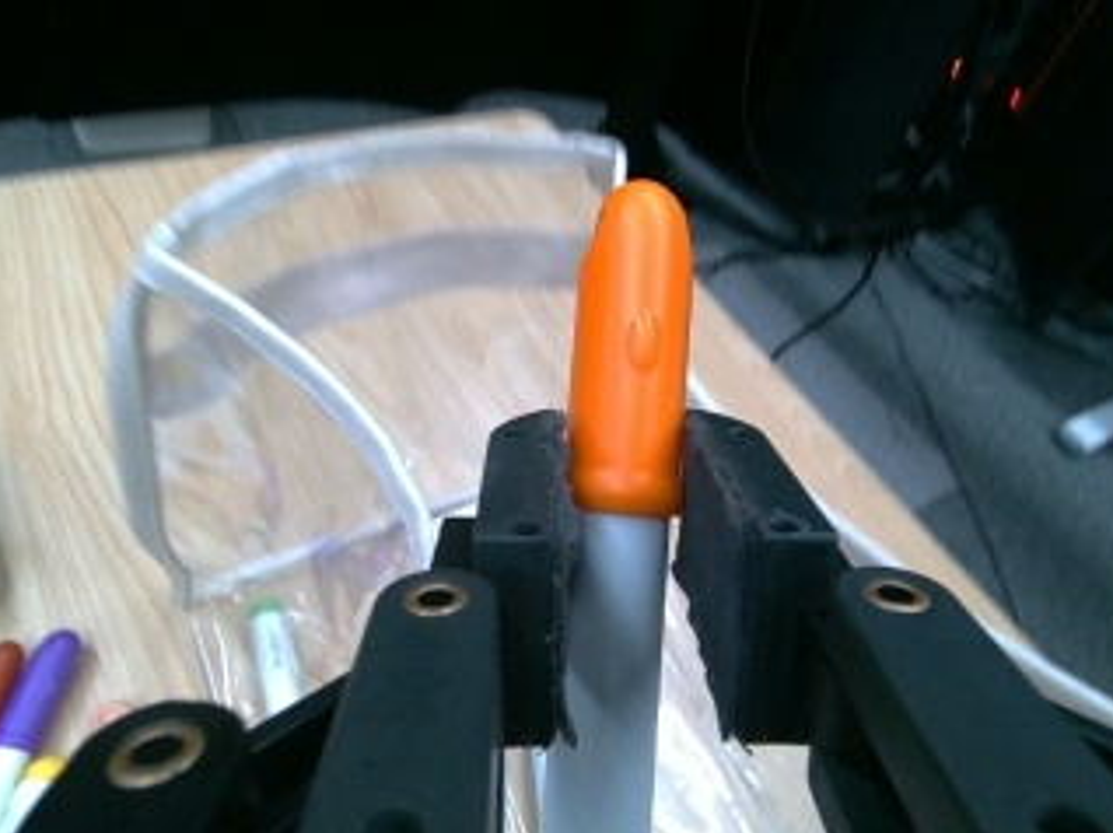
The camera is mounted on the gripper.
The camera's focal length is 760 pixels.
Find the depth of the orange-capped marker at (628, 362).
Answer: around 4 inches
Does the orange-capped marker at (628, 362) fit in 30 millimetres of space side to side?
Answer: yes
